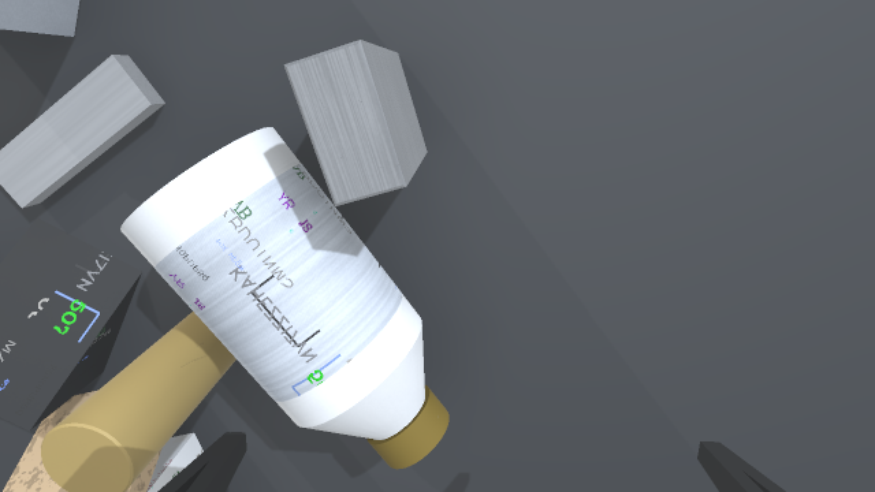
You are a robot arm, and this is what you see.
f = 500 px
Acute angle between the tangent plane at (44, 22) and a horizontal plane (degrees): 90
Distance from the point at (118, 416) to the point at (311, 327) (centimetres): 6.2
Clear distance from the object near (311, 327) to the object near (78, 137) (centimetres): 3.4
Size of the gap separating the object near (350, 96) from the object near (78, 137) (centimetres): 7.1
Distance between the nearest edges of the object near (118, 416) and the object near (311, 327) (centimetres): 1.7
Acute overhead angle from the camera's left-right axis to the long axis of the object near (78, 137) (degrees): 33
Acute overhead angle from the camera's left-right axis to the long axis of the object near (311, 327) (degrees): 55
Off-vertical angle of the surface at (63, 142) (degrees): 90
